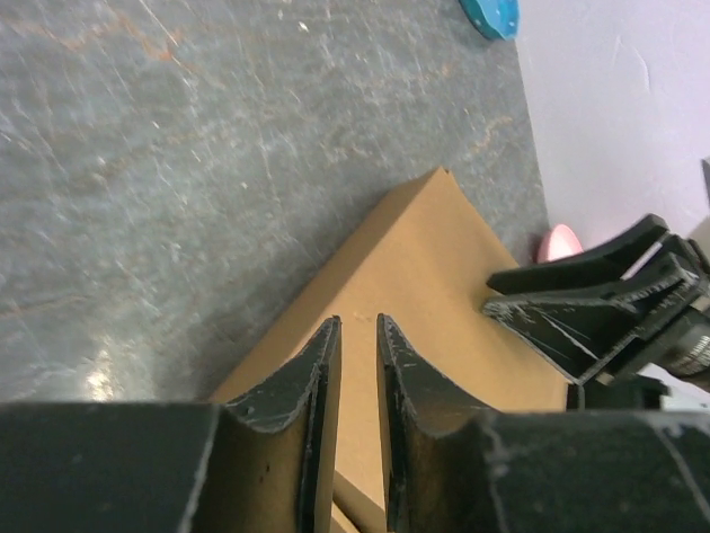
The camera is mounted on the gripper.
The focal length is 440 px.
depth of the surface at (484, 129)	58.3 cm
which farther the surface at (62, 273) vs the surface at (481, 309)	the surface at (481, 309)
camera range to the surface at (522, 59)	74.6 cm
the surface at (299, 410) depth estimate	7.3 cm
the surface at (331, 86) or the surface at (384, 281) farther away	the surface at (331, 86)
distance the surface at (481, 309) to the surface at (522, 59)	61.0 cm
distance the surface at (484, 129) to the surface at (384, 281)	39.2 cm
